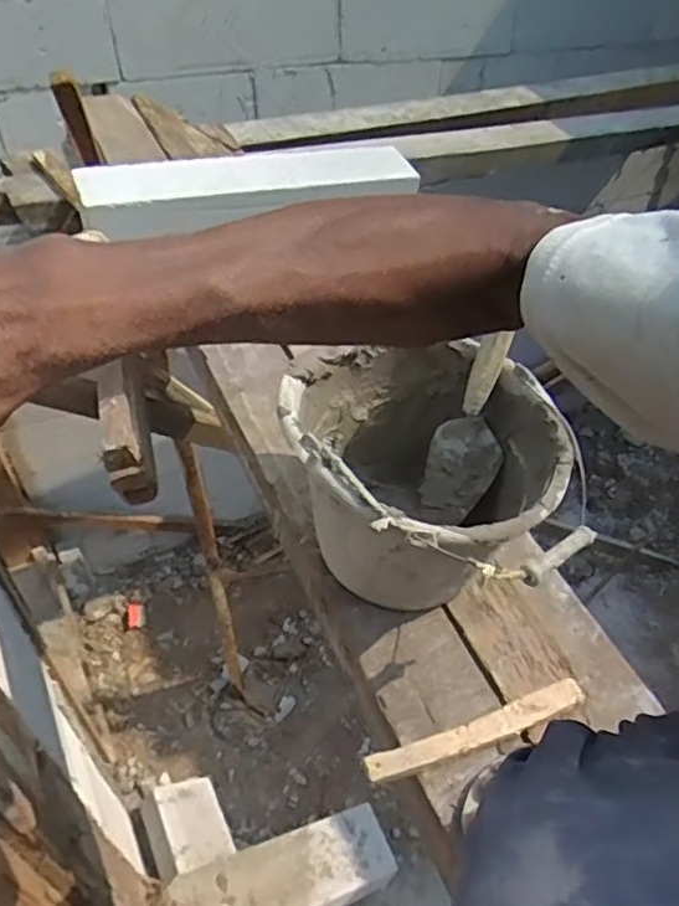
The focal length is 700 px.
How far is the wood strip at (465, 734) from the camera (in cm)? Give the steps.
Edges: (367, 775), (583, 691)
Actual span ≈ 22.0 cm
Span in pixels = √((583 − 367)² + (775 − 691)²) = 232 px
Depth = focal length × actual span / span in pixels = 700 × 22.0 / 232 = 66.4 cm
